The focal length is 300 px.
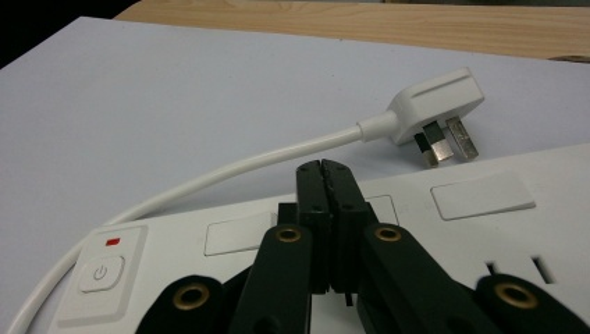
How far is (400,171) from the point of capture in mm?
148

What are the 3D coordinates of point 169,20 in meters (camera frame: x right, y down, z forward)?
(-0.166, -0.194, 0.398)

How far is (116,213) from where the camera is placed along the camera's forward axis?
0.18 metres

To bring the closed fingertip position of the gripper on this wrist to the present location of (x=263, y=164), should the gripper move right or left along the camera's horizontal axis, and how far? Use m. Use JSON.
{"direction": "left", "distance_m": 0.023}

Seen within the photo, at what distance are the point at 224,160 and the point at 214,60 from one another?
0.12 meters

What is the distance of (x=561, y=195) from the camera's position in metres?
0.10

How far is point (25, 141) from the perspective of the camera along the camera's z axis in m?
0.25

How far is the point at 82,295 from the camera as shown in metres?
0.12

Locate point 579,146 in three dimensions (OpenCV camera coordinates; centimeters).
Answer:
(10.2, -0.7, 10.7)

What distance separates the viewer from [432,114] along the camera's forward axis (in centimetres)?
12.5

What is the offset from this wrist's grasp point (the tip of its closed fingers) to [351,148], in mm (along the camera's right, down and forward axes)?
(22, -17, 52)

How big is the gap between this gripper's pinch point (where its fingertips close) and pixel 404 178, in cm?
3.3

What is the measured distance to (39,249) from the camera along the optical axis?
0.568 feet

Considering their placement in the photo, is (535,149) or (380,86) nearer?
(535,149)

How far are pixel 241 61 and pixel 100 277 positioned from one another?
0.606 ft

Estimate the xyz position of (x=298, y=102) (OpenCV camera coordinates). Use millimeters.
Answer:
(3, -42, 197)

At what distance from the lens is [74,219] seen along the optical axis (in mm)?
182

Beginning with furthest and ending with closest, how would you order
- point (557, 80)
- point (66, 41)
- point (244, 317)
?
point (66, 41) → point (557, 80) → point (244, 317)

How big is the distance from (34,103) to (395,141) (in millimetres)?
342

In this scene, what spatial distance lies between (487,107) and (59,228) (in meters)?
0.25

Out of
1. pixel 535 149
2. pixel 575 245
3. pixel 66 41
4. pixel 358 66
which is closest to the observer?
pixel 575 245

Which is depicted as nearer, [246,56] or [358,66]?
[358,66]

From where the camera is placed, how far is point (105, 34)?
0.36 meters

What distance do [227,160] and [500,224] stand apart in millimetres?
137

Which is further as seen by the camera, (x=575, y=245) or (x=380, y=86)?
(x=380, y=86)

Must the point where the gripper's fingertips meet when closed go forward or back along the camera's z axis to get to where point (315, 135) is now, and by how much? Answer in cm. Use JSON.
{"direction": "forward", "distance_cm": 6.3}
